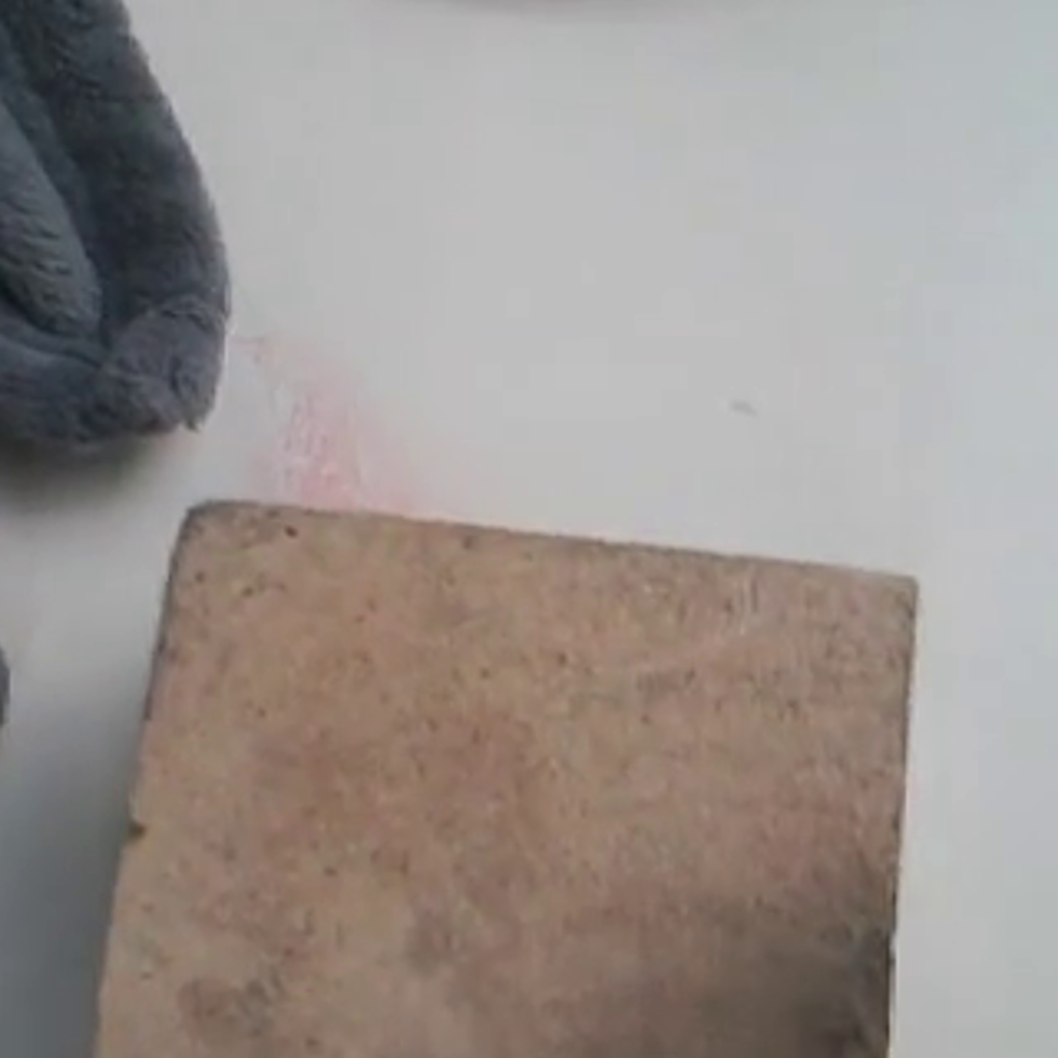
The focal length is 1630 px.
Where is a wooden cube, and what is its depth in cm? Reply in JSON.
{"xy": [507, 937], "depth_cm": 15.4}
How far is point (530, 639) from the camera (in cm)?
15.9
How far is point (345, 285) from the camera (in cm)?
26.4
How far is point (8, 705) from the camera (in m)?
0.254
